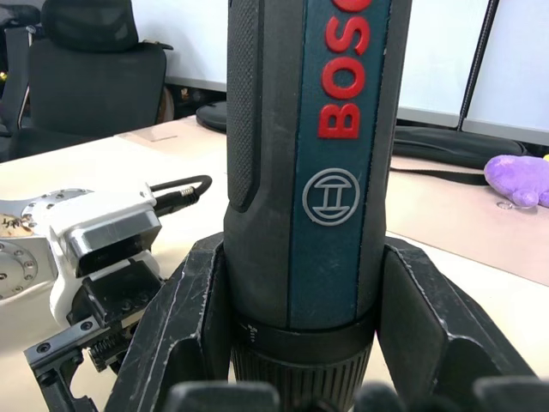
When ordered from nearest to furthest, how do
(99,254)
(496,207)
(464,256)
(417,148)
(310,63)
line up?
1. (310,63)
2. (99,254)
3. (464,256)
4. (496,207)
5. (417,148)

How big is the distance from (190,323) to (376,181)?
4.3 cm

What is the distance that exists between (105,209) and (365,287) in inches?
4.72

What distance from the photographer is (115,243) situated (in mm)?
146

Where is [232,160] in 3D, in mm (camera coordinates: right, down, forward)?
(-8, -8, 68)

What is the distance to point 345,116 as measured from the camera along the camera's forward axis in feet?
0.202

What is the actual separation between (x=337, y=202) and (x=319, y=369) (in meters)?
0.038

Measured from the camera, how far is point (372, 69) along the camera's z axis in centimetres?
6.1

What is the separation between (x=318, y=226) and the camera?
0.213ft

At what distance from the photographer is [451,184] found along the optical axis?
477 millimetres

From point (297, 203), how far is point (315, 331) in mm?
29

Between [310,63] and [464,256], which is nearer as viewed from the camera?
[310,63]

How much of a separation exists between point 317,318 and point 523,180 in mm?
462

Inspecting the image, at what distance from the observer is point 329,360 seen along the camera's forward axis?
0.074 metres

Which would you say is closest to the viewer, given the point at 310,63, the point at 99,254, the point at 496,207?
the point at 310,63

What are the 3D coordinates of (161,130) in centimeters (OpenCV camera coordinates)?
(-24.3, -15.8, 74.3)

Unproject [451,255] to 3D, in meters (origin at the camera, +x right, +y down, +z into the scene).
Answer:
(0.171, 0.050, 0.324)

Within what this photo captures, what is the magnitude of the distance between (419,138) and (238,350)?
569 millimetres

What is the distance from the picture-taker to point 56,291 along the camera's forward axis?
185 millimetres

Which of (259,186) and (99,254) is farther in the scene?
(99,254)

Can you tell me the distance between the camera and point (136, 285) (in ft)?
0.589

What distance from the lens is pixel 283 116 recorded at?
0.199ft

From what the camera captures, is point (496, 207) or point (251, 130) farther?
point (496, 207)
